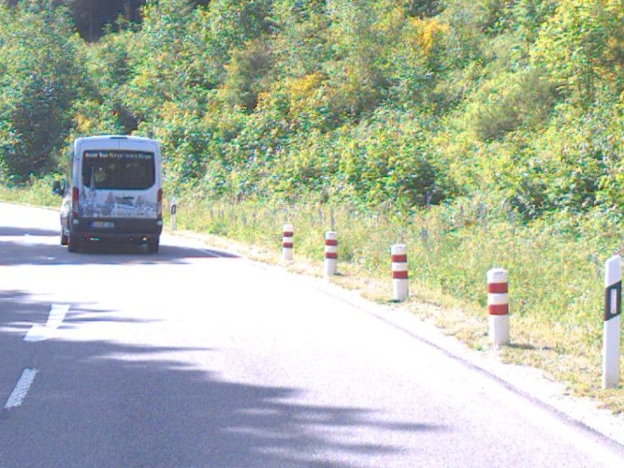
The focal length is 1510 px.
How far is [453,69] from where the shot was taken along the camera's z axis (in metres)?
55.8

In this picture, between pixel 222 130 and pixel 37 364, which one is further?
pixel 222 130

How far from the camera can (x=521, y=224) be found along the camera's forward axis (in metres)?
24.3

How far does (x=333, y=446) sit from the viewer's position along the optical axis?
919 centimetres

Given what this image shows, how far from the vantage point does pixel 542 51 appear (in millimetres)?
46376

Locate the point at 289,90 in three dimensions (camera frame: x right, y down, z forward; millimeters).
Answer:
(-848, -5234, 57617)

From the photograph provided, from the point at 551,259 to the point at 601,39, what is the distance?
2022 centimetres

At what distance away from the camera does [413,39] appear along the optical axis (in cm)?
5377

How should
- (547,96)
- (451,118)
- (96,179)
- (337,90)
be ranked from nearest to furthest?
(96,179) → (547,96) → (451,118) → (337,90)

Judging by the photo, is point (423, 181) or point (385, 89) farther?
point (385, 89)

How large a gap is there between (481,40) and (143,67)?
78.1 ft

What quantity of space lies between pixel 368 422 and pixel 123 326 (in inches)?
280

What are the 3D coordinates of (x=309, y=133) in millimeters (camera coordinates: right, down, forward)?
(-98, -3604, 56922)

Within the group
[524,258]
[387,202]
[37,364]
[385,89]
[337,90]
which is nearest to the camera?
[37,364]

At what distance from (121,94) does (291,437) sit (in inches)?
2795

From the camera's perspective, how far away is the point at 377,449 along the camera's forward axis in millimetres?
9206

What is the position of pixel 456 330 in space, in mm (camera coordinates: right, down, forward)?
(1524, 974, 16041)

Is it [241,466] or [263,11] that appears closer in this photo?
[241,466]

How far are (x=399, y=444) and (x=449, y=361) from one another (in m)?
4.28

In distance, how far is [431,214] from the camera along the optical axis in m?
29.8

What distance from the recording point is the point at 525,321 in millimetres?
17516

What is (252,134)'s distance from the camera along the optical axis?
55455 mm

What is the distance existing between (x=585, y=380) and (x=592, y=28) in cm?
2759
